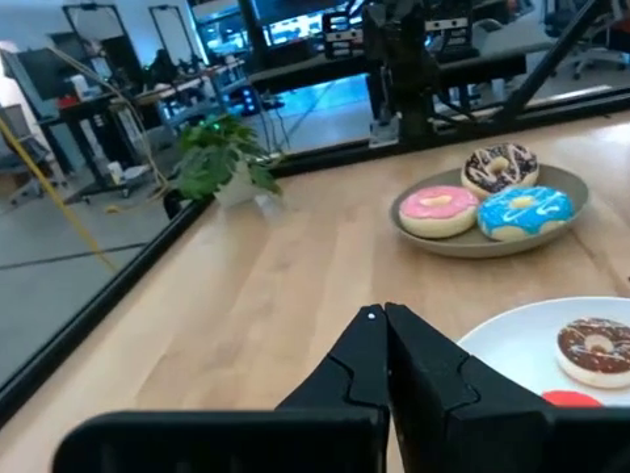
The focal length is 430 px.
Taking pixel x=47, y=347 as the reference, pixel x=38, y=270 is farther away by 2.700 meters.
Taking pixel x=583, y=330 as the reference, pixel x=41, y=326 is farther away by 2.095 meters.
Taking pixel x=624, y=304 as the reference, pixel x=629, y=134 is farther away by 0.280 meters.
The camera is separated from pixel x=597, y=400 by 0.224 meters.
